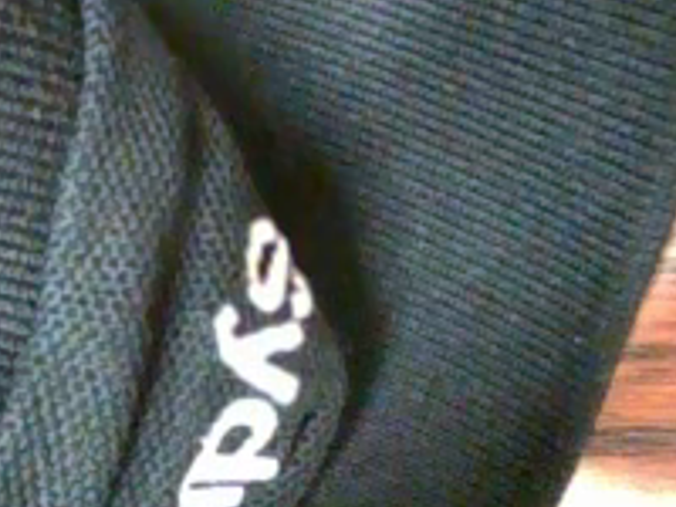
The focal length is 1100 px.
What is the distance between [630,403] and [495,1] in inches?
1.56

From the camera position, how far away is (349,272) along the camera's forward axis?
0.102 metres

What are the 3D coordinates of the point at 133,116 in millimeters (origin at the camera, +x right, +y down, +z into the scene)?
(-15, -10, 76)

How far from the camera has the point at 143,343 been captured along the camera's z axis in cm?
7.7

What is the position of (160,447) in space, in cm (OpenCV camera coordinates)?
(-1.3, 1.5, 8.2)

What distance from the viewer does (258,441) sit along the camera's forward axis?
8.8cm

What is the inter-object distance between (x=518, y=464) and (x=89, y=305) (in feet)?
0.165

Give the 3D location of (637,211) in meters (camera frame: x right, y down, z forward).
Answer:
(0.025, -0.004, 0.101)

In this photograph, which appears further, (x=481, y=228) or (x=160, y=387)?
(x=481, y=228)

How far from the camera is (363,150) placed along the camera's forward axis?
0.099m

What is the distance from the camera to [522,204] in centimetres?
10.0

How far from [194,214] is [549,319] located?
38mm

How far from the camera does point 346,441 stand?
105 mm

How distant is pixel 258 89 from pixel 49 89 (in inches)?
1.15

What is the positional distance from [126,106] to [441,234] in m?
0.035

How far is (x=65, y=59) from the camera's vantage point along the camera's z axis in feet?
0.244

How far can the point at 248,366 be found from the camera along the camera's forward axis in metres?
0.085

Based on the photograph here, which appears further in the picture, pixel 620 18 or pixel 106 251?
pixel 620 18

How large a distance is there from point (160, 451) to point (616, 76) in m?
0.049

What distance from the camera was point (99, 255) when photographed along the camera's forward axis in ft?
0.246
